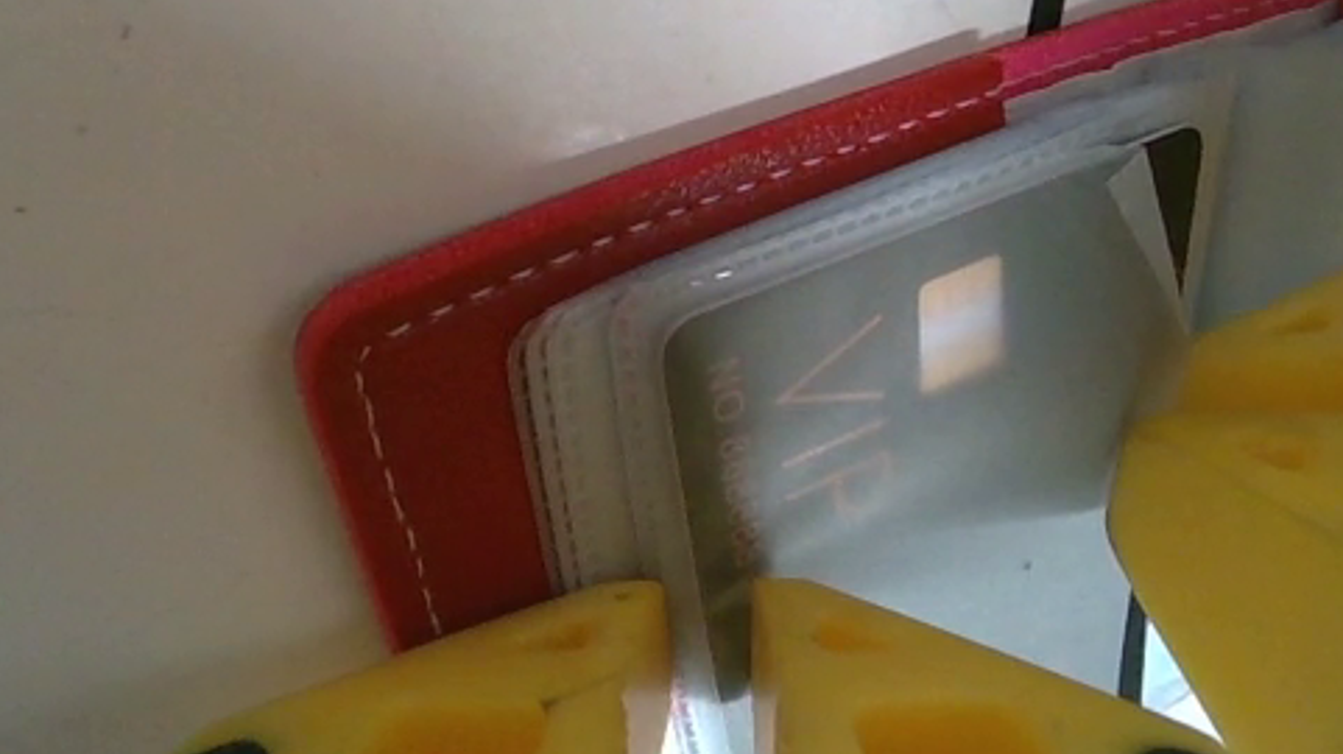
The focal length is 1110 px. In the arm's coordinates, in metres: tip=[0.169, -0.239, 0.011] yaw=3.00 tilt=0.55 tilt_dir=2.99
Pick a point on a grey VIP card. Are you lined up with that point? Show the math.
Grey VIP card: at (908, 389)
Where the gripper would land: (698, 629)
Gap right in the picture ≈ 0.020 m
Gap up in the picture ≈ 0.018 m
Picture right, in the arm's axes = (cos(yaw), sin(yaw)) = (cos(3.00), sin(3.00)) = (-0.990, 0.141)
Picture up, in the arm's axes = (-sin(yaw), cos(yaw)) = (-0.141, -0.990)
Move = gap right × picture right + gap up × picture up = 0.020 × (-0.990, 0.141) + 0.018 × (-0.141, -0.990) = (-0.022, -0.015) m
Goal = tip + move = (0.169, -0.239) + (-0.022, -0.015) = (0.147, -0.254) m
Distance to move = √((-0.022)² + (-0.015)²) = 0.027 m
Lined up (within 0.02 m)? 0.027 ≥ 0.02, so no
